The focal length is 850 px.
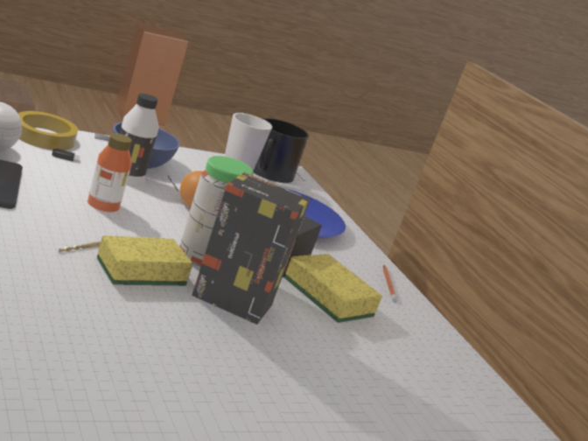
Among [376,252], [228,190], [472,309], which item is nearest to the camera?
[228,190]

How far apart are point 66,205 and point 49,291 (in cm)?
23.7

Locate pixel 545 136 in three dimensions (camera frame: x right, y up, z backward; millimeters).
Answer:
(432, 144, -1475)

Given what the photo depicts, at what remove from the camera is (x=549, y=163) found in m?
1.461

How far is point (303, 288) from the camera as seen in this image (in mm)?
1140

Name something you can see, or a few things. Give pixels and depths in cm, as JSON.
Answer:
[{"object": "sponge", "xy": [143, 261], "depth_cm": 100.7}, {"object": "bottle", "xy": [111, 174], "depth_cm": 115.1}, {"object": "cup", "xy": [247, 138], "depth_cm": 138.0}]

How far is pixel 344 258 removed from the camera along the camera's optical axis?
1.294 meters

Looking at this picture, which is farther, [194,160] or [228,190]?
[194,160]

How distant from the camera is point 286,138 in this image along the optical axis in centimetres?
147.4

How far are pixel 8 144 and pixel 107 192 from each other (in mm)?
180

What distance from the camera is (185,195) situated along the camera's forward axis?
1257 millimetres

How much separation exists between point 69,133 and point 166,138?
0.162 metres

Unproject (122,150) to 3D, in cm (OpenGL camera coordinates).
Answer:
(-23.3, 9.4, -115.0)

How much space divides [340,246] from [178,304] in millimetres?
391

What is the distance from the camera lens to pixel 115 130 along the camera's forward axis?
1.340 m

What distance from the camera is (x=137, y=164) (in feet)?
4.175

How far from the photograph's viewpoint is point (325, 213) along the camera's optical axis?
4.624 feet

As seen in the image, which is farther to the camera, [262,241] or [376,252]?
[376,252]
